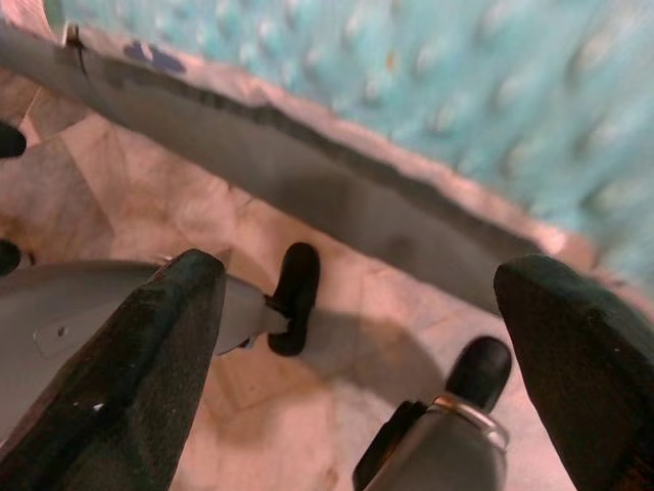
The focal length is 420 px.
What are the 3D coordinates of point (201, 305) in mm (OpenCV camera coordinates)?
(-25, 13, 83)

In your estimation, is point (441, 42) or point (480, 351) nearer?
point (441, 42)

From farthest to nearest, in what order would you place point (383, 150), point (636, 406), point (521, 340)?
point (383, 150)
point (521, 340)
point (636, 406)

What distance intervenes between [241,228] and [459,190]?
2.085 ft

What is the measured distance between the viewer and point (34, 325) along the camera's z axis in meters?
0.251

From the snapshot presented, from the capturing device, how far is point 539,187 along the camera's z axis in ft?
0.476

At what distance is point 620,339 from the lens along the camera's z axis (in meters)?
0.063

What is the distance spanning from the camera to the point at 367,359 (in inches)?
26.29

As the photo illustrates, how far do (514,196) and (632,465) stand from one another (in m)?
0.109

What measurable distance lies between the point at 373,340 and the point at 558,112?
576 mm

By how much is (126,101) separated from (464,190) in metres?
0.284

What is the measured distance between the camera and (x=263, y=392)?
0.730 metres

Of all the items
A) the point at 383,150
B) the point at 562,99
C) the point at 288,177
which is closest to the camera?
the point at 562,99

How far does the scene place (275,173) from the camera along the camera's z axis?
276mm

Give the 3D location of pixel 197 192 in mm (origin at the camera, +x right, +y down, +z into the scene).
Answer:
(-257, -94, 821)

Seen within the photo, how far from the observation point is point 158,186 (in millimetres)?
864

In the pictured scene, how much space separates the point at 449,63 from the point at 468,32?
12mm

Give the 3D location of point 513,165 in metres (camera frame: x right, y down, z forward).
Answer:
(0.064, -0.026, 0.144)

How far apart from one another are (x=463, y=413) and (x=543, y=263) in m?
0.239

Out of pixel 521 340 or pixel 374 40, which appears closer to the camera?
pixel 521 340

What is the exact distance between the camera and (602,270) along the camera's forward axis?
0.152 metres

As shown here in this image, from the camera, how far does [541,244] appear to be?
0.166 metres

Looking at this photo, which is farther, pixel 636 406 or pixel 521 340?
pixel 521 340
